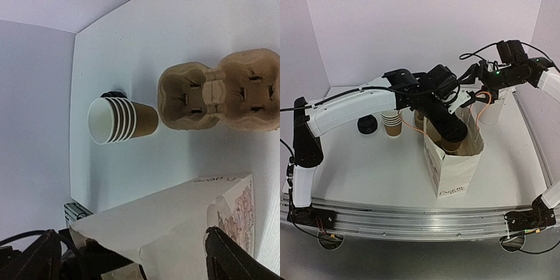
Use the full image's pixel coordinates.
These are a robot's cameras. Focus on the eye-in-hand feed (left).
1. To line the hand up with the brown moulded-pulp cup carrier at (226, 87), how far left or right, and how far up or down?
Move the gripper 0.127 metres to the right and 0.043 metres up.
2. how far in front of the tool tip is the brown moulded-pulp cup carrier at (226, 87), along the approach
Approx. 0.191 metres.
